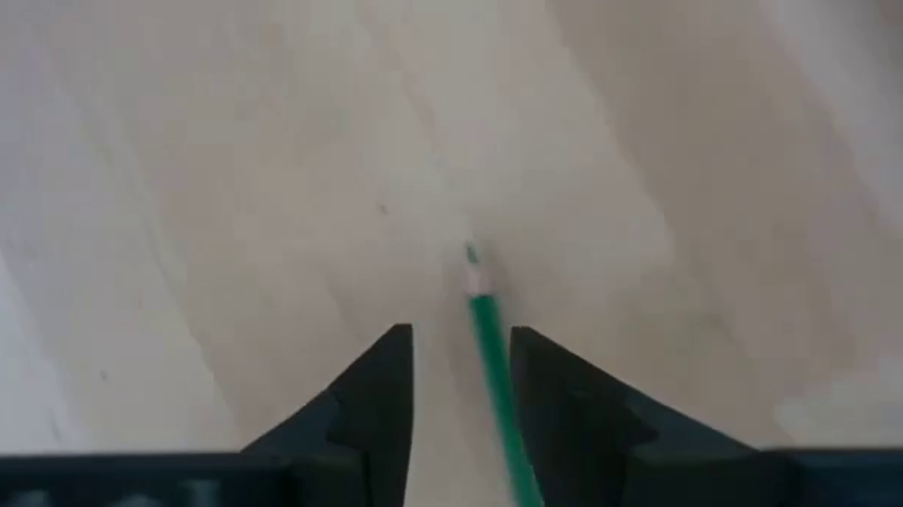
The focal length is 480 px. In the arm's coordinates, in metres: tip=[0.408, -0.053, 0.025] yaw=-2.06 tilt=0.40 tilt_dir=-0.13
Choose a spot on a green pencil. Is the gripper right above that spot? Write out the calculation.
Green pencil: pixel (487, 321)
Where the gripper would land: (475, 333)
Gap right in the picture ≈ 0.004 m
Gap up in the picture ≈ 0.003 m
Picture right, in the arm's axes = (cos(yaw), sin(yaw)) = (cos(-2.06), sin(-2.06)) = (-0.470, -0.883)
Picture up, in the arm's axes = (-sin(yaw), cos(yaw)) = (0.883, -0.470)
Move = gap right × picture right + gap up × picture up = 0.004 × (-0.470, -0.883) + 0.003 × (0.883, -0.470) = (0.001, -0.005) m
Target = tip + move = (0.408, -0.053) + (0.001, -0.005) = (0.409, -0.058) m
Length of the move = √(0.001² + (-0.005)²) = 0.005 m
Lined up (within 0.02 m)? 0.005 < 0.02, so yes
